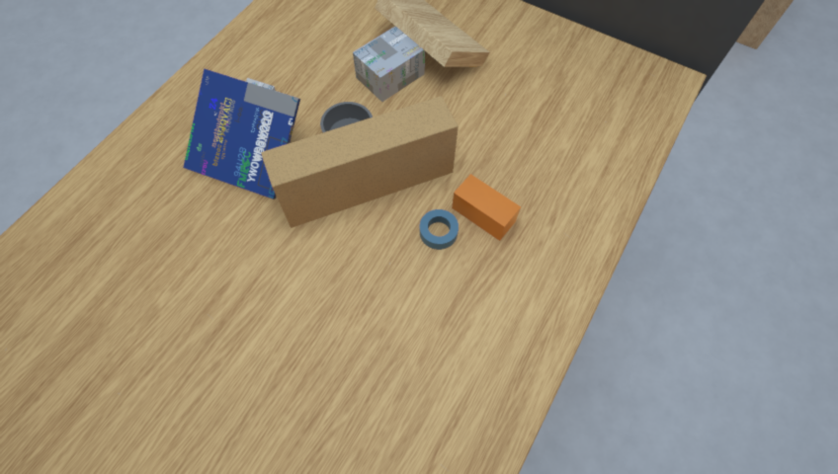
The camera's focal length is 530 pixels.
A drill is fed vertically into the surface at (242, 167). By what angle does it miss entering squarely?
around 37 degrees
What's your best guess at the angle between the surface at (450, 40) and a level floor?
around 33 degrees
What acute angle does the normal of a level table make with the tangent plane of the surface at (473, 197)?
around 90 degrees
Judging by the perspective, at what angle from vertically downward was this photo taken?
around 27 degrees
